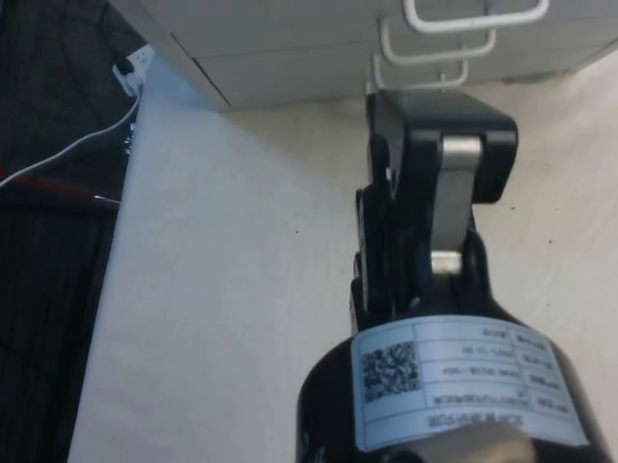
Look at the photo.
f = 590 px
Prompt: which one is more distant the spot at (15, 402) or the spot at (280, 247)
A: the spot at (280, 247)
B: the spot at (15, 402)
Response: B

Prompt: From the camera's viewpoint, is the spot at (246, 44) closer in than the spot at (571, 79)?
A: Yes
B: No
Response: A

Prompt: What is the depth value of the spot at (510, 294)?
A: 22.5 in
B: 70.9 in
C: 39.9 in
D: 126.0 in
Response: A

